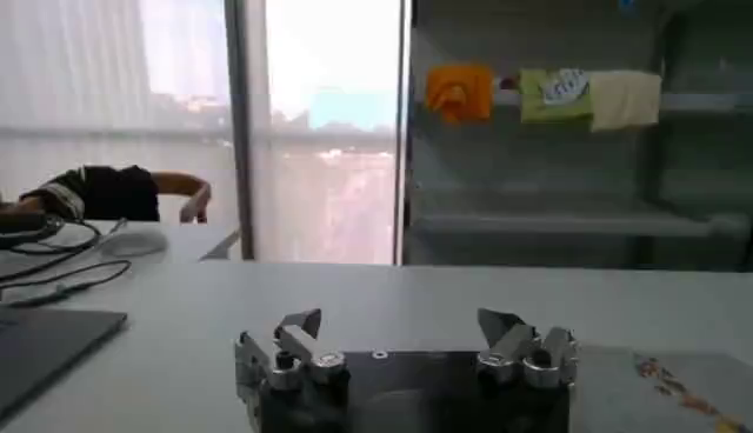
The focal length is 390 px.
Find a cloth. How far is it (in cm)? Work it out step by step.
Pixel: (459, 82)
Opposite edges: (426, 94), (492, 94)
Span in the image = 492 - 426 = 66 px
Actual span ≈ 18.0 cm
Distance from the camera = focal length · actual span / span in the image = 390 · 18.0 / 66 = 106.4 cm
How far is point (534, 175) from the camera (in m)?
1.49
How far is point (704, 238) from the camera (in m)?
1.30
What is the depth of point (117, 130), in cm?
174.6
